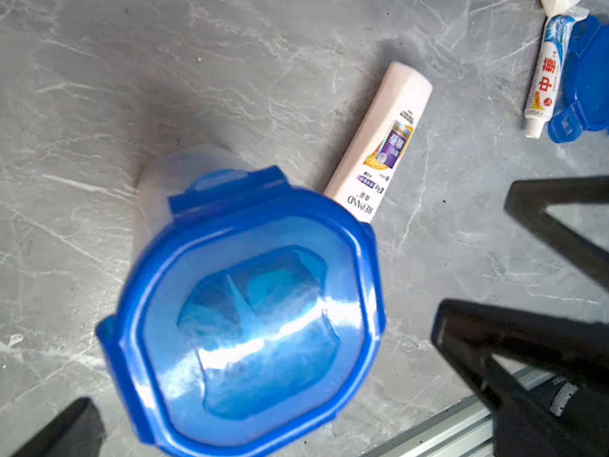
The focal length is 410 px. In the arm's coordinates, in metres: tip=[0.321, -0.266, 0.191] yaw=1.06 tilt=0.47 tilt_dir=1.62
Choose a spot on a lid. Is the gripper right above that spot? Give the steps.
Lid: at (247, 314)
Where the gripper would land: (266, 354)
Error right in the picture ≈ -0.005 m
Error up in the picture ≈ 0.013 m
Picture right, in the arm's axes = (cos(yaw), sin(yaw)) = (cos(1.06), sin(1.06)) = (0.489, 0.872)
Picture up, in the arm's axes = (-sin(yaw), cos(yaw)) = (-0.872, 0.489)
Move = error right · picture right + error up · picture up = -0.005 · (0.489, 0.872) + 0.013 · (-0.872, 0.489) = (-0.014, 0.002) m
Target = tip + move = (0.321, -0.266) + (-0.014, 0.002) = (0.307, -0.264) m
Distance to move = √((-0.014)² + 0.002²) = 0.014 m
Lined up (within 0.02 m)? 0.014 < 0.02, so yes
